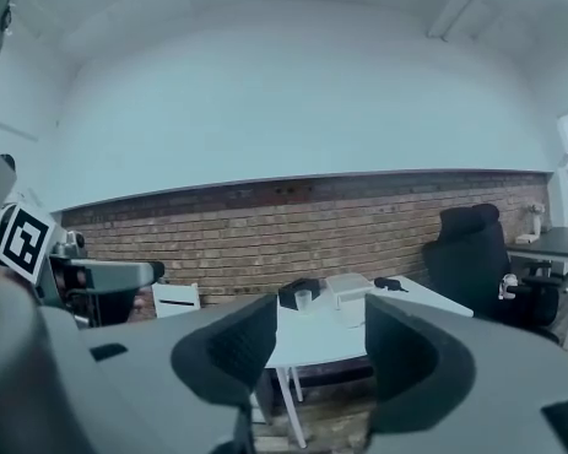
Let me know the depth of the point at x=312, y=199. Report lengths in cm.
109.3 cm

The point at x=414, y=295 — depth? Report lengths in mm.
748 mm

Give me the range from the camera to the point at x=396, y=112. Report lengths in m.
0.889 m

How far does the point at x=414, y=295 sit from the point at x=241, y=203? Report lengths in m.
1.085 m

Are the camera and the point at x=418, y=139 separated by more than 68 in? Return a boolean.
false

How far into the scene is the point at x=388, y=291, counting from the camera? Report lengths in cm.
87.1 cm

